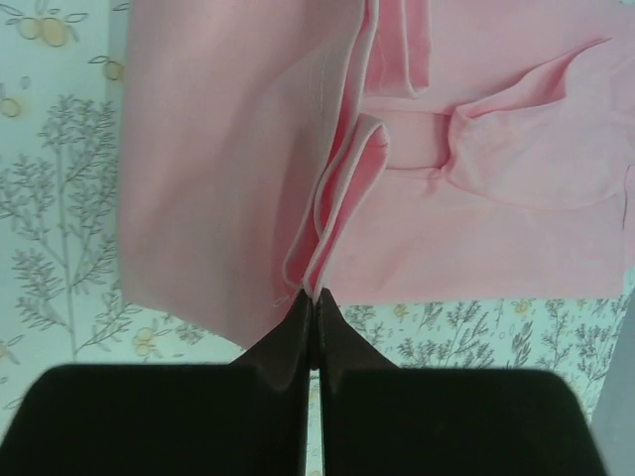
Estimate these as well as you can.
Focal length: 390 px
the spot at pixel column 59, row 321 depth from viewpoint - 8.7 in.
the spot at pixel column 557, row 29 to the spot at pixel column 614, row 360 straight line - 13.5 in.
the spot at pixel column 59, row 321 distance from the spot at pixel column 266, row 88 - 6.9 in.
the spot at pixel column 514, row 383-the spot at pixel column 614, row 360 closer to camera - The spot at pixel column 514, row 383.
